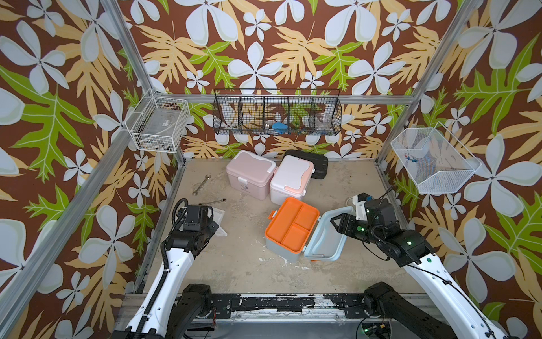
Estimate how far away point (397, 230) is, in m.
0.54
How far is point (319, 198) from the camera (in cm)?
106.7
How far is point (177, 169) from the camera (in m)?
1.24
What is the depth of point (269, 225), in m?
0.83
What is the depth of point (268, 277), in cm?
82.9
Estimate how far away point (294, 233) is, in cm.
82.9
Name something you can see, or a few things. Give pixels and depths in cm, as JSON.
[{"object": "black plastic case", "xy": [320, 162], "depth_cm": 115.2}, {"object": "blue object in basket", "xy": [280, 128], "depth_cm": 96.0}, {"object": "black wire basket", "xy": [318, 111], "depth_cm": 98.9}, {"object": "white mesh basket", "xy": [434, 161], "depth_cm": 84.2}, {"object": "large steel wrench", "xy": [194, 193], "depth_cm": 108.5}, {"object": "white wire basket", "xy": [159, 125], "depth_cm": 87.1}]
